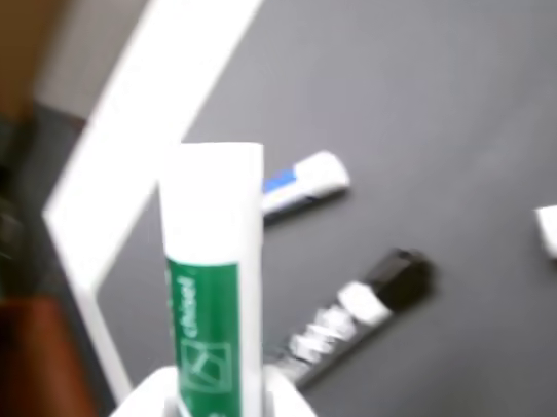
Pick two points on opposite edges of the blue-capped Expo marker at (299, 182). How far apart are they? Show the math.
Actual size ≈ 2.1 cm
Opposite edges: (293, 167), (309, 204)
Size in pixels = √((309 − 293)² + (204 − 167)²) = 40 px
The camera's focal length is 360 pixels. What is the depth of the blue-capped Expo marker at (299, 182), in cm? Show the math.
Depth = focal length × actual size ÷ size in pixels = 360 × 2.1 ÷ 40 = 18.9 cm
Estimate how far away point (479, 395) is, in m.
0.133
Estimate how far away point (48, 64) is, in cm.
40.6
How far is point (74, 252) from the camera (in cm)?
32.3
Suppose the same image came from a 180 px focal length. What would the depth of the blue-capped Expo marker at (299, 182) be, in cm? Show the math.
Depth = focal length × actual size ÷ size in pixels = 180 × 2.1 ÷ 40 = 9.4 cm
